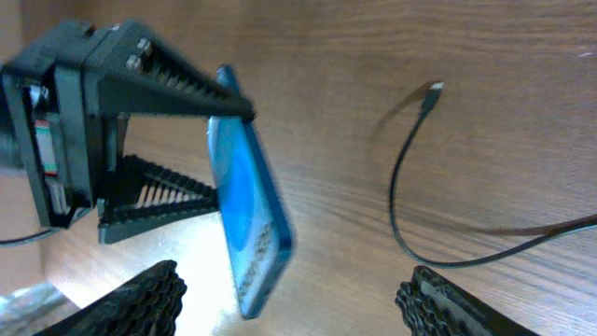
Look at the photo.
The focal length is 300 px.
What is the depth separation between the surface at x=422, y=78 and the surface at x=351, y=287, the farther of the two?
The surface at x=351, y=287 is more remote from the camera than the surface at x=422, y=78 by 5.8 cm.
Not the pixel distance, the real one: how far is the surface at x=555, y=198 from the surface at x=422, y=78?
A straight line from the surface at x=555, y=198 to the surface at x=422, y=78 would be 13.3 cm long.
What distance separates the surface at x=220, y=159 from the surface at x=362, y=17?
The real-world distance between the surface at x=220, y=159 and the surface at x=362, y=17 is approximately 18.6 cm.
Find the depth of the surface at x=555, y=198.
In camera coordinates, the surface at x=555, y=198 has a depth of 21.8 cm.
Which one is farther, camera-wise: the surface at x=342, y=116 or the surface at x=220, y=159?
Of the surface at x=342, y=116 and the surface at x=220, y=159, the camera is farther from the surface at x=342, y=116.
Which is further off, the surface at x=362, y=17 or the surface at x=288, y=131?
Depth comparison of the surface at x=362, y=17 and the surface at x=288, y=131: the farther is the surface at x=288, y=131.
